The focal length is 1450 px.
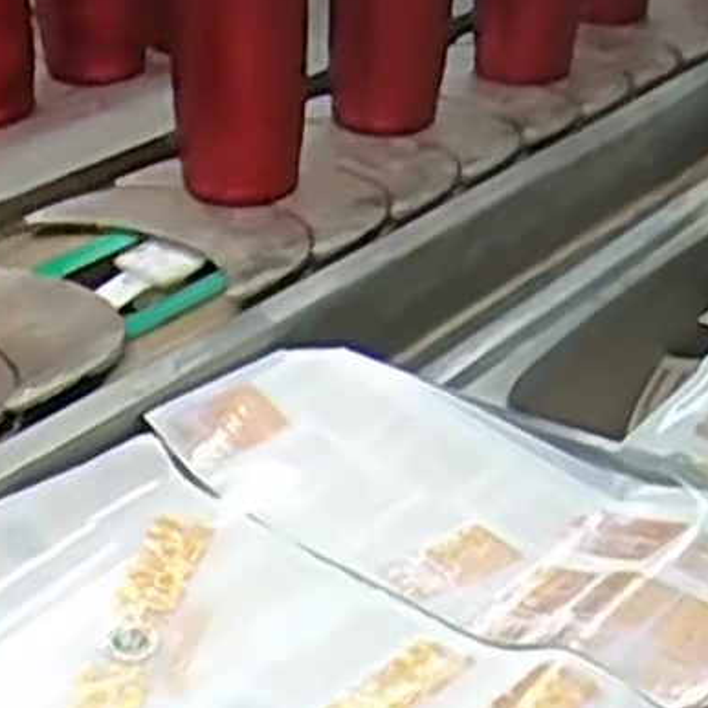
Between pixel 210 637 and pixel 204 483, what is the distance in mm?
111

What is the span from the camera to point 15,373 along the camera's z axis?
29.50 inches

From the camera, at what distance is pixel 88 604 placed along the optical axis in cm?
61.3

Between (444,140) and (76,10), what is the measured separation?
12.25 inches

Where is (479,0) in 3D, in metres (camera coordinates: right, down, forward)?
(0.100, -0.280, 1.173)

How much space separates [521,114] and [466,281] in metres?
0.191

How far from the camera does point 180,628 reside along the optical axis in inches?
23.50

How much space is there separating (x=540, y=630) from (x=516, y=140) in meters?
0.549

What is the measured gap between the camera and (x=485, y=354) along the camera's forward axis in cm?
81.4

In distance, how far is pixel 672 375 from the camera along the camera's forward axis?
91.5 cm

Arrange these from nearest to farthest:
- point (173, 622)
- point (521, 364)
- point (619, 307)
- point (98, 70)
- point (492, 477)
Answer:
point (173, 622) < point (492, 477) < point (521, 364) < point (619, 307) < point (98, 70)

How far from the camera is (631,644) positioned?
552 mm

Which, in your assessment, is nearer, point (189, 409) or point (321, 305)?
point (189, 409)

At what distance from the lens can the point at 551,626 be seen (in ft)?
1.896

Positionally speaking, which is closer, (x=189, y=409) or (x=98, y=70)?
(x=189, y=409)

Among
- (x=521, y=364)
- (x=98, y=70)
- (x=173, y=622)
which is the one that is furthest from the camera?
(x=98, y=70)

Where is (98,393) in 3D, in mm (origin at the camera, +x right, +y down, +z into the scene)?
(-129, 20, 729)

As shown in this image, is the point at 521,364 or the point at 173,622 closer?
the point at 173,622

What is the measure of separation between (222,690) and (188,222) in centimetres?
41.9

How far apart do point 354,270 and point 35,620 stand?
0.315m

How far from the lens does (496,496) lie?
2.242ft

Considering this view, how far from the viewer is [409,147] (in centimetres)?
105.2

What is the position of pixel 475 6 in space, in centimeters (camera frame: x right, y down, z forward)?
(9.8, -27.7, 117.8)
